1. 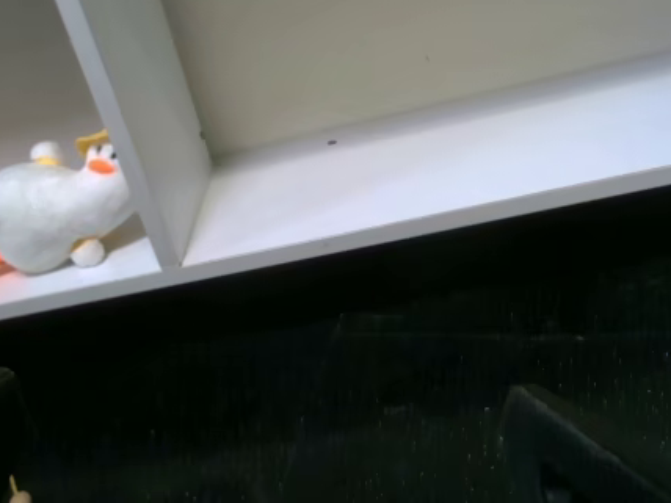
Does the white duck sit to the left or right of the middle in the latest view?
Left
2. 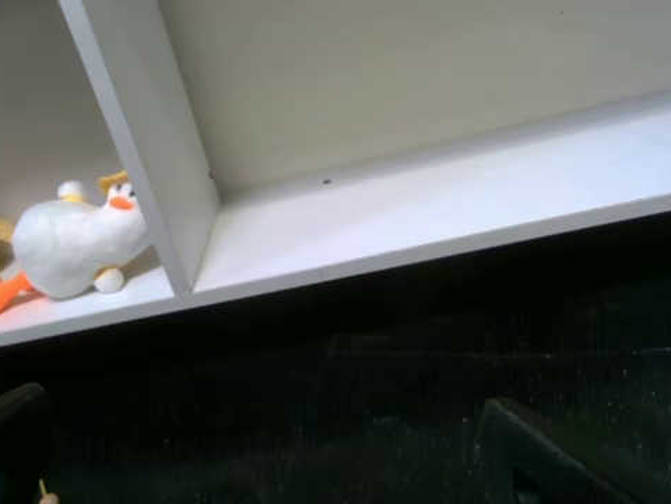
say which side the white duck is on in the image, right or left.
Left
